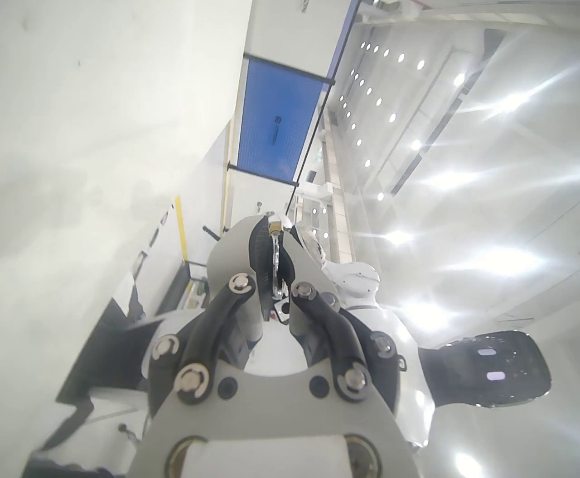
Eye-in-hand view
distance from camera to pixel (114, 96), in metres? Roughly 0.163m.
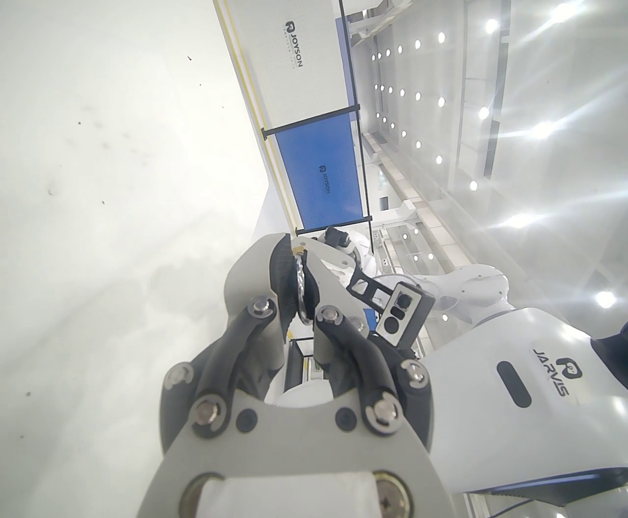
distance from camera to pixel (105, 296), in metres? Roughly 0.180m.
